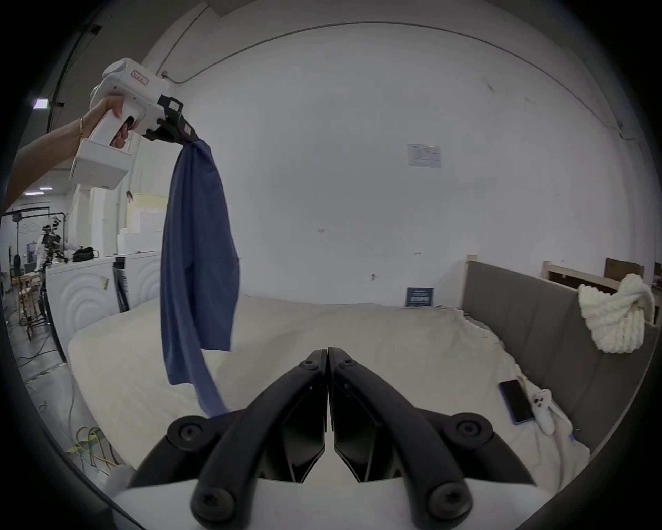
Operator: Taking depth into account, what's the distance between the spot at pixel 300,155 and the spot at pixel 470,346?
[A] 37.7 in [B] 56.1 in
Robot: [B] 56.1 in
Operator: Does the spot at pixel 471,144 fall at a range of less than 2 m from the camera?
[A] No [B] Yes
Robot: [B] Yes
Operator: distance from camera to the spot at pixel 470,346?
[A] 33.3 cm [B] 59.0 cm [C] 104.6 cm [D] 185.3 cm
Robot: [B] 59.0 cm
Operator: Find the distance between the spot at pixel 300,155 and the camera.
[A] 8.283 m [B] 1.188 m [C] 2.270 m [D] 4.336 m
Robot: [B] 1.188 m
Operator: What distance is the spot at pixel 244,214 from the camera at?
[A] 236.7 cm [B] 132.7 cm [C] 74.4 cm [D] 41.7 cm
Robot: [B] 132.7 cm
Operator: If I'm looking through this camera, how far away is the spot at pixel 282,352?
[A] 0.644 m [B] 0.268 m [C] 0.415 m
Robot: [A] 0.644 m
